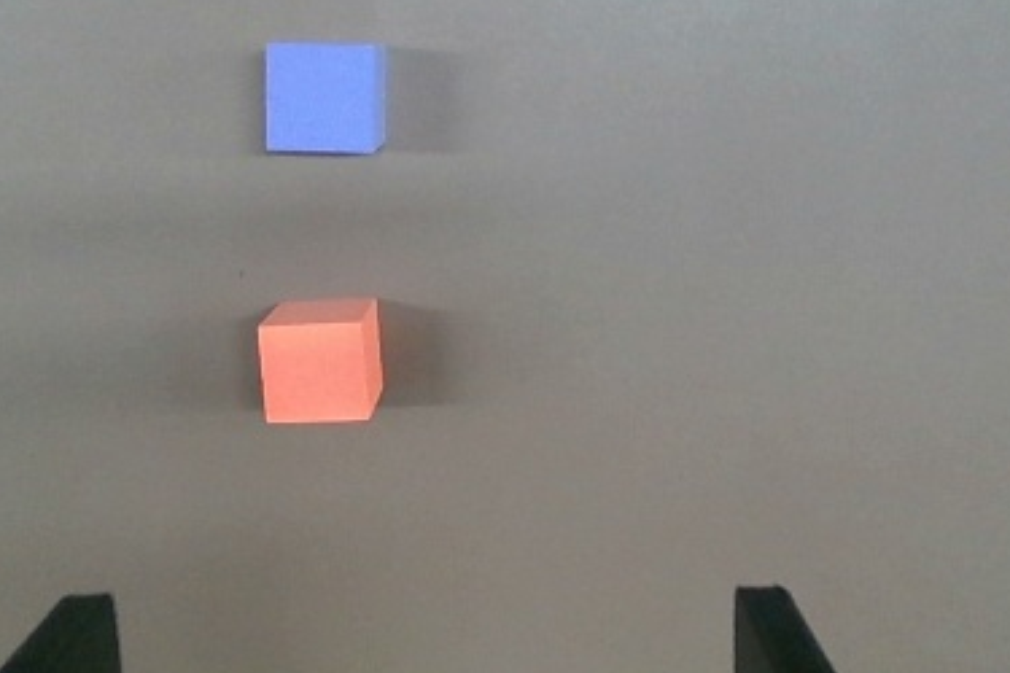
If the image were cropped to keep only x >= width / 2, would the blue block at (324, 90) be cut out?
yes
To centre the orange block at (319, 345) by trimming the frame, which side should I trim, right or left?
right
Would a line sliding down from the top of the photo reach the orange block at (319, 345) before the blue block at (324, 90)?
no
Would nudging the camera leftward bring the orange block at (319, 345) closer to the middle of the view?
yes
